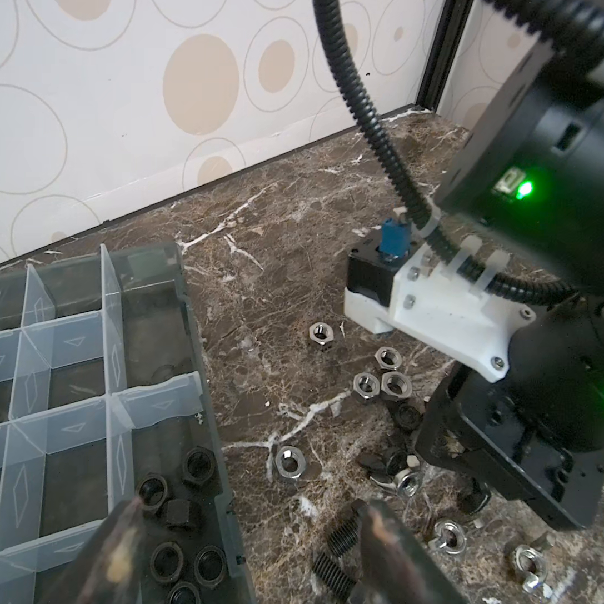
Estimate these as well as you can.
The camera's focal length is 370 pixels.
gripper tip distance to the black nut at <197, 468>:
18.6 cm.
L/R offset from the fingertips to the black screw at <338, 582>:
5.3 cm to the right.
the silver nut at <394, 380> along-axis offset from fingertips:
18.9 cm.
Tool tip up/down in camera frame to the black screw at <338, 582>:
Down.
required lateral move for the silver nut at <394, 380>:
Right.
